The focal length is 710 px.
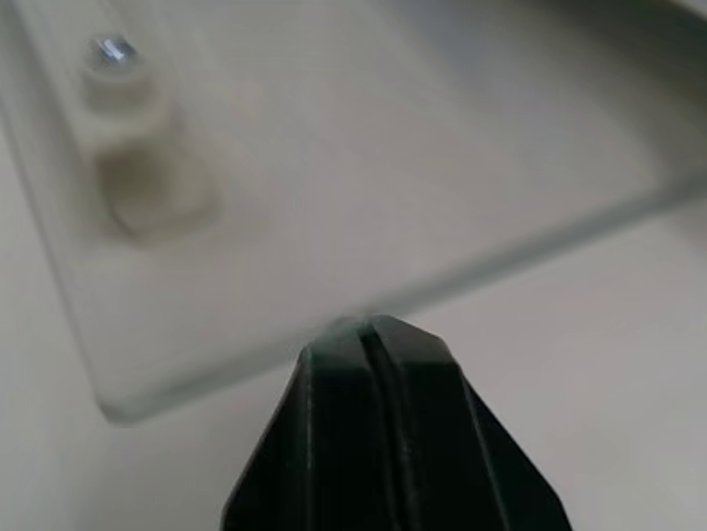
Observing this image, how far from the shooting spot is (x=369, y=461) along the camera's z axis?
63 mm

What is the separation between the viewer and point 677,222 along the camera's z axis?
0.15 metres

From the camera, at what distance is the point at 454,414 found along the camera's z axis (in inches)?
2.75

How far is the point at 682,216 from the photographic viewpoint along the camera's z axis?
0.497 ft

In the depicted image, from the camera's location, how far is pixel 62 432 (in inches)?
4.19

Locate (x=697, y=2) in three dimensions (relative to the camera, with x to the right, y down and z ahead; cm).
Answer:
(7.3, -5.6, 15.4)

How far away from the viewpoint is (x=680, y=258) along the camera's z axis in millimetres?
144

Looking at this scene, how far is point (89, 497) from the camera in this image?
0.322 ft

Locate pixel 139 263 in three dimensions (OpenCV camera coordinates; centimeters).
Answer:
(-4.0, 0.0, 13.0)

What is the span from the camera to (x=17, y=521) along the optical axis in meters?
0.10

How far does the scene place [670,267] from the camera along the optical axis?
0.14 m

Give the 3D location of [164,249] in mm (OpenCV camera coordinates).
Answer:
(-36, -3, 133)
